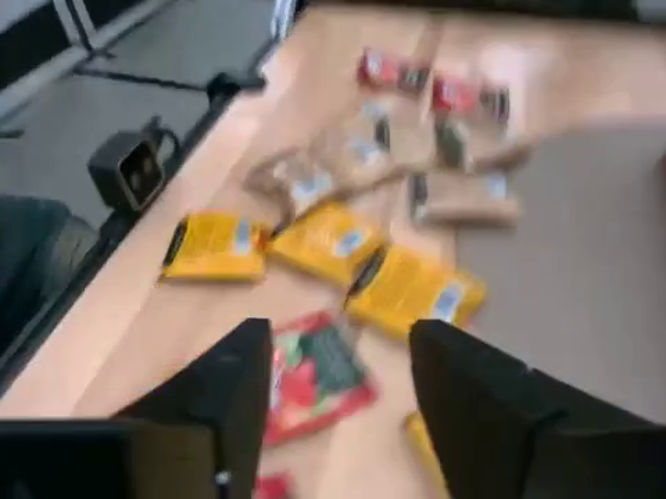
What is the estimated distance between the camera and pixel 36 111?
2059 mm

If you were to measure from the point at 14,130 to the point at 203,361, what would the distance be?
238.0 centimetres

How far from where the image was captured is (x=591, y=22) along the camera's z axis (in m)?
0.553

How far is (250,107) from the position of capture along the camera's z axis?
43.7 centimetres

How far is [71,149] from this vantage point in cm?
186.2

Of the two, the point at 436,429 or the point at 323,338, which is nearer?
the point at 436,429

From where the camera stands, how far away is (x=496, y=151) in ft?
1.233

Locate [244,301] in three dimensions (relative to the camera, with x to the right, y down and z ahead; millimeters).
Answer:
(-57, 34, 286)

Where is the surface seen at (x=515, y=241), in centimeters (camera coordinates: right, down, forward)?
(12.6, -0.5, 32.1)

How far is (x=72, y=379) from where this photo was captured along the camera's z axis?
0.248 m

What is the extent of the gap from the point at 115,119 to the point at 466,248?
2.103 metres

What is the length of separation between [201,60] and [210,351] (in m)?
2.572

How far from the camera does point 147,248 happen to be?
0.315 metres

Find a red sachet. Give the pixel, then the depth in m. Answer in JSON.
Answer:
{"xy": [317, 376], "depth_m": 0.250}

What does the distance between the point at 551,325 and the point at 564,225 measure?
0.294 feet

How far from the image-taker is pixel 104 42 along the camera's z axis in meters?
2.483

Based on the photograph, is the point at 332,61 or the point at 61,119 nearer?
the point at 332,61
